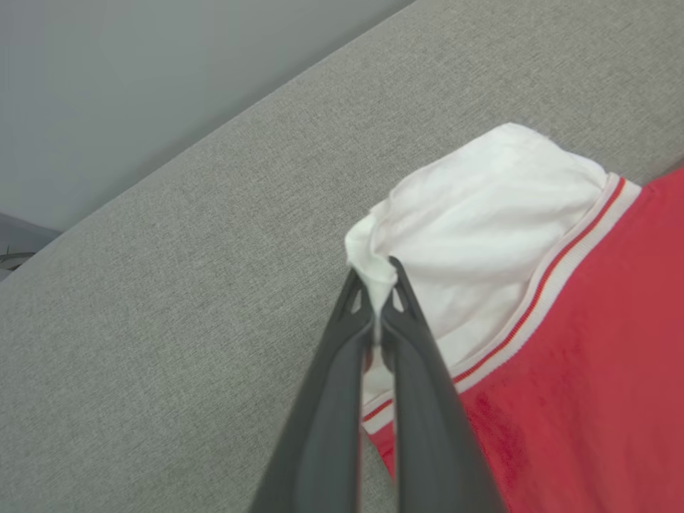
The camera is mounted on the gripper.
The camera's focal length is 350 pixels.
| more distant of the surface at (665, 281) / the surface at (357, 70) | surface at (357, 70) |
